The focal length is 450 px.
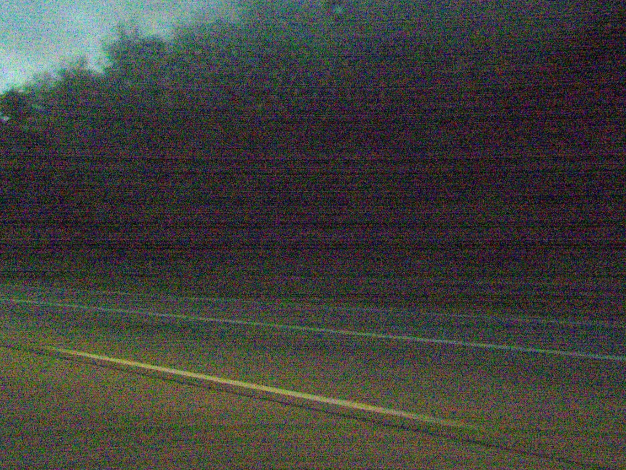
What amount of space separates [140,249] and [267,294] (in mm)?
19754

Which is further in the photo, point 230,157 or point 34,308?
point 230,157

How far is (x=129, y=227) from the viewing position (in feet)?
110

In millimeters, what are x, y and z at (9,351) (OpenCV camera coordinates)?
(-4905, 1805, 7151)

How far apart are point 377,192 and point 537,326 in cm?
1343

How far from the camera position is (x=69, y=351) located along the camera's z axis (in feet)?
23.3

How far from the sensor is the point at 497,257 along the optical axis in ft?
61.8

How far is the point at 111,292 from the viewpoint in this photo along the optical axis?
18490 mm

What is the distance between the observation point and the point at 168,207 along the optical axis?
33123mm

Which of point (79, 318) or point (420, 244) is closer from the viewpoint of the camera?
point (79, 318)

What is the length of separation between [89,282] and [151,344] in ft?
51.1

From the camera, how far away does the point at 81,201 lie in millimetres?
39951

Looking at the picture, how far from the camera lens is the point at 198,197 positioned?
101 ft

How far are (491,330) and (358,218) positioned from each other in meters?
16.5

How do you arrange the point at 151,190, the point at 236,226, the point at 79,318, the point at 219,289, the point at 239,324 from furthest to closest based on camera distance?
the point at 151,190 > the point at 236,226 > the point at 219,289 > the point at 79,318 > the point at 239,324

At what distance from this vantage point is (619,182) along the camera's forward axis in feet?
69.2

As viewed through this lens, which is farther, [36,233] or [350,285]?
[36,233]

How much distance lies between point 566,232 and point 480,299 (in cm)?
1109

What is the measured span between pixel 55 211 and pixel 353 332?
4242cm

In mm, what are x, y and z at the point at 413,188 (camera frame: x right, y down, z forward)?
(5162, -2303, 23203)

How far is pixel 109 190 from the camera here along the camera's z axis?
3835cm

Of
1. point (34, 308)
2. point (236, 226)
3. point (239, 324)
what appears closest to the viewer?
point (239, 324)

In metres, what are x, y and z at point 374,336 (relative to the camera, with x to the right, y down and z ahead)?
(1.17, 1.84, 8.45)
